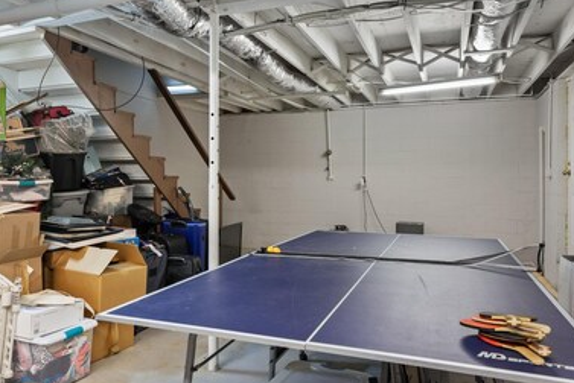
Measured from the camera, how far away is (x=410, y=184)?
6.46m

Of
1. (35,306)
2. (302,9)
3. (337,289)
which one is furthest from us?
(302,9)

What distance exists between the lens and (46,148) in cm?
352

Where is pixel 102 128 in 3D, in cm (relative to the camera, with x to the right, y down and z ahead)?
(-176, -60, 418)

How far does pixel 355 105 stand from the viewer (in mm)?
6618

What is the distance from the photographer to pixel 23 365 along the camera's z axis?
8.07ft

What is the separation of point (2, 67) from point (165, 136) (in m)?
1.90

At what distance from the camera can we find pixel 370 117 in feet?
21.6

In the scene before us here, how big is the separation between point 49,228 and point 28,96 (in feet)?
5.69

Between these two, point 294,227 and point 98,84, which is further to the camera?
point 294,227

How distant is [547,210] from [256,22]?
4269 millimetres

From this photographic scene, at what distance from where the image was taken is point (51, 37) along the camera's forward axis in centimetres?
318

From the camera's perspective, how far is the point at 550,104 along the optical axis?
5.16m

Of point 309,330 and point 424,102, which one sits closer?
point 309,330

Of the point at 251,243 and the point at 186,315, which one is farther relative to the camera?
the point at 251,243

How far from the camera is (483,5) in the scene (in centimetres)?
283

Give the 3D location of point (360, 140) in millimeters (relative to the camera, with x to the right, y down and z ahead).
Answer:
(1063, -756, 6649)

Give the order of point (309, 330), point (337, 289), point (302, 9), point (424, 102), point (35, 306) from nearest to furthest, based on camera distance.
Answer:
point (309, 330)
point (337, 289)
point (35, 306)
point (302, 9)
point (424, 102)

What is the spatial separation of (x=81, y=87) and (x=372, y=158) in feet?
14.1

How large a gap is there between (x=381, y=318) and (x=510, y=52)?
3.02m

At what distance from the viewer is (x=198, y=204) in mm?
6592

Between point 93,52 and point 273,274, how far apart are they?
2.95 metres

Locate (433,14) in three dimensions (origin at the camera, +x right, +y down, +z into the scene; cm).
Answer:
(114, -139, 354)
